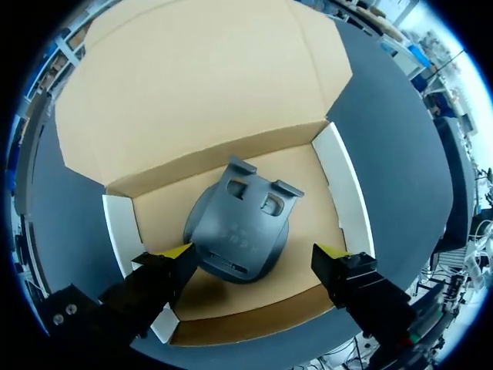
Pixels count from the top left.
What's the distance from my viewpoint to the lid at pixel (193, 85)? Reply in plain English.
Depth: 8.6 cm.

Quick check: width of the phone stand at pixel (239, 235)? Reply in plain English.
8.8 cm or so.

